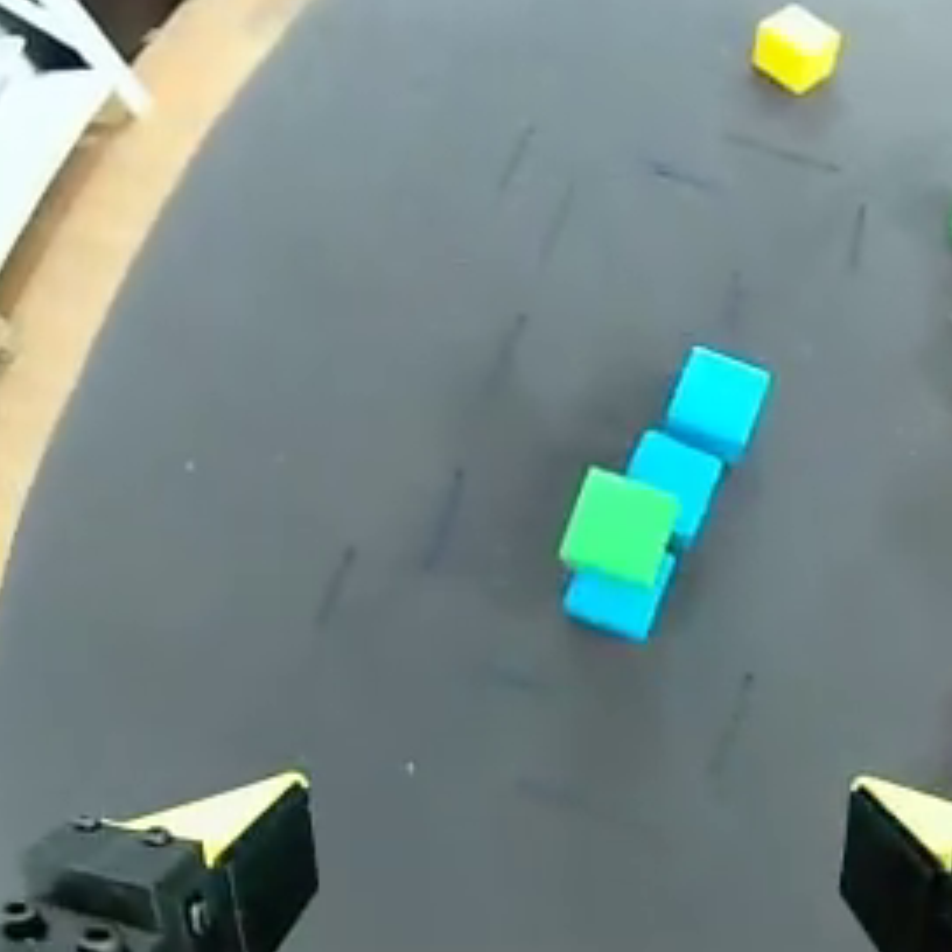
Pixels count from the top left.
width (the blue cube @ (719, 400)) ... 3cm.
